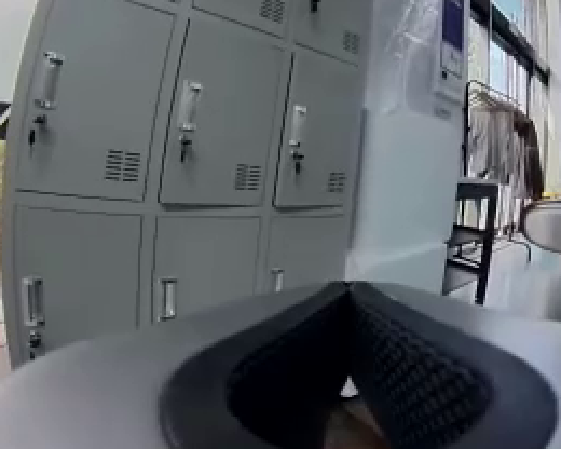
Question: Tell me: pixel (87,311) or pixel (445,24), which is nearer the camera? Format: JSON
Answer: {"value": "pixel (87,311)"}

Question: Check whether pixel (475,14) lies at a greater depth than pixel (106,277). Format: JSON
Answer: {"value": true}

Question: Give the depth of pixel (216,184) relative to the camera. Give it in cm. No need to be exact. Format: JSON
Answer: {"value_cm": 79}

